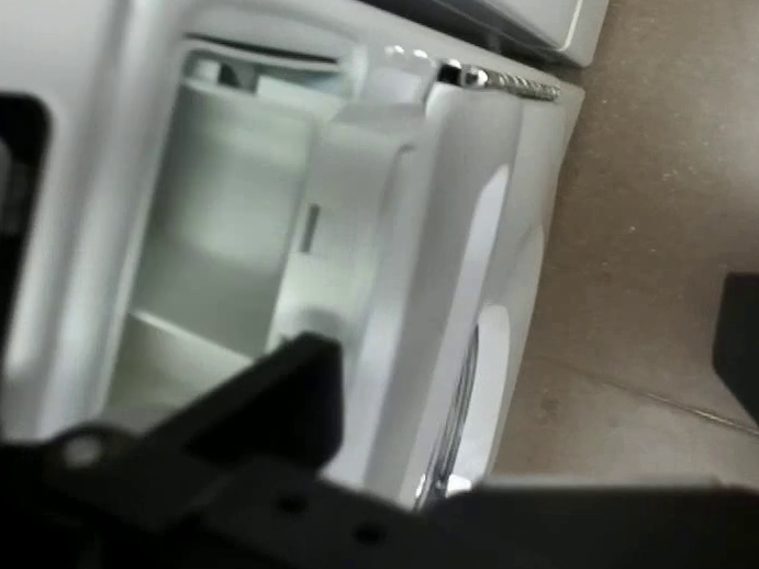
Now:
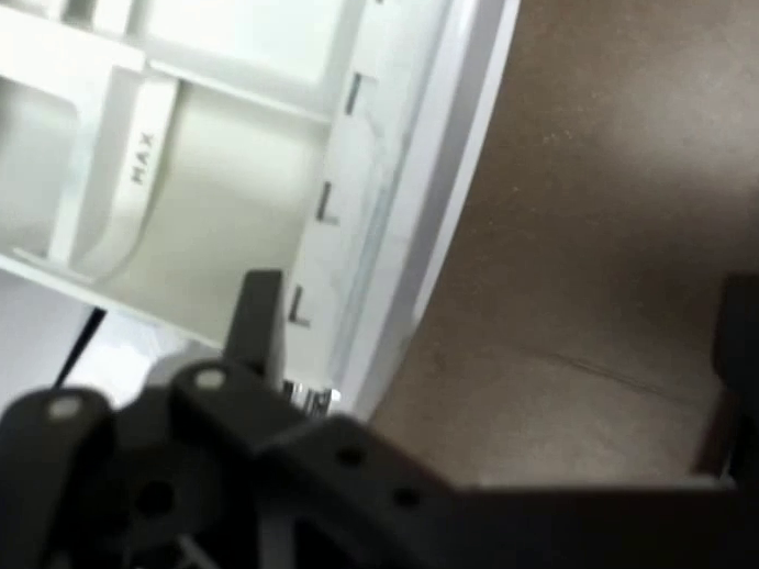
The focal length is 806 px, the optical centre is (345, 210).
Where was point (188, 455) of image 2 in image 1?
on the gripper
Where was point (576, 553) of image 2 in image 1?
on the gripper
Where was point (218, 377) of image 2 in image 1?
on the gripper
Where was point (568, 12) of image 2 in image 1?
[693, 39]
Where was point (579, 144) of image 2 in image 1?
[705, 181]
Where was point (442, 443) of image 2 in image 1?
hidden
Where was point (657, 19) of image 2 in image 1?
out of view
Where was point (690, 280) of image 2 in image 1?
out of view
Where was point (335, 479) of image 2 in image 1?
on the gripper
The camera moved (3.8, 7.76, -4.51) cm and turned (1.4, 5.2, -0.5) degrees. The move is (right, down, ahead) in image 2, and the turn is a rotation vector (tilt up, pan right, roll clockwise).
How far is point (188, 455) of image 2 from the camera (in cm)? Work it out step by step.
Same point in image 1: it moves with the camera, so can't triangulate
Estimated depth ≈ 11.1 cm
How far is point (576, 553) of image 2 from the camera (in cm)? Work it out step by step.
Same point in image 1: it moves with the camera, so can't triangulate
Estimated depth ≈ 8.1 cm
